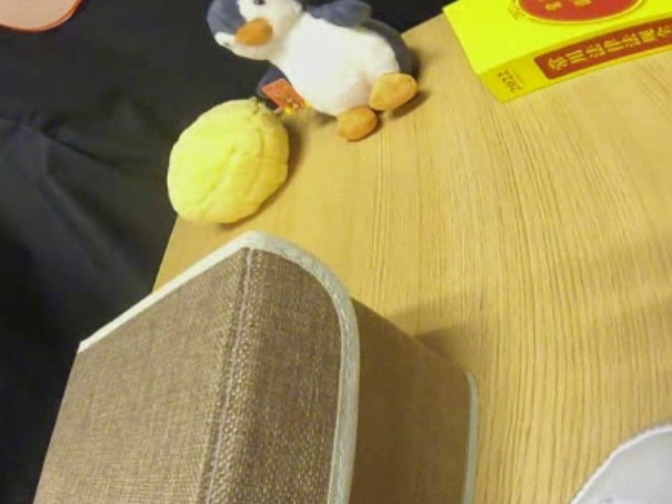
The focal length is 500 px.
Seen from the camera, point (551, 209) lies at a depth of 31.3 centimeters.
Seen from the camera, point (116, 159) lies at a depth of 103.9 centimeters.
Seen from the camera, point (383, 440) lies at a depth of 18.3 centimeters.
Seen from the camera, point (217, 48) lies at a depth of 78.6 centimeters.
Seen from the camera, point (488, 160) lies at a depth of 37.7 centimeters.
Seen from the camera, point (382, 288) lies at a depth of 38.3 centimeters.
